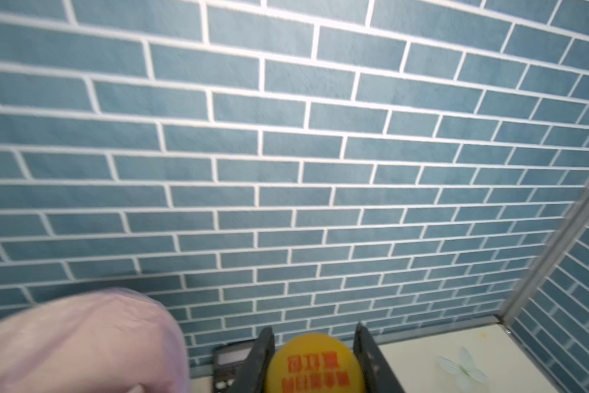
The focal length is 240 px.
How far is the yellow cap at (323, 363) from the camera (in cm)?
7.8
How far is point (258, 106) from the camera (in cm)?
32.2
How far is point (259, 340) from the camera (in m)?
0.084
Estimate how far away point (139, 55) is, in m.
0.270
